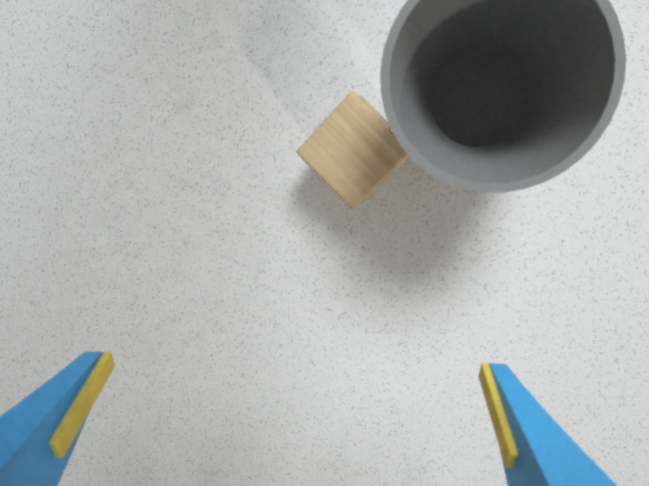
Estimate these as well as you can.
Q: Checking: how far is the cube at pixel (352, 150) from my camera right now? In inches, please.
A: ~8.4 in
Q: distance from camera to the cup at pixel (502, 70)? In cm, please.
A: ~22.0 cm
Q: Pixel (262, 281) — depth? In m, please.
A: ~0.278 m
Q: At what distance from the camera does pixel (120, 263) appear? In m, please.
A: ~0.299 m
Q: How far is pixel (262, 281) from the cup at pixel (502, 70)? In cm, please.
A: ~17.0 cm
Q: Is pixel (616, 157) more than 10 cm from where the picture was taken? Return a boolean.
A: true
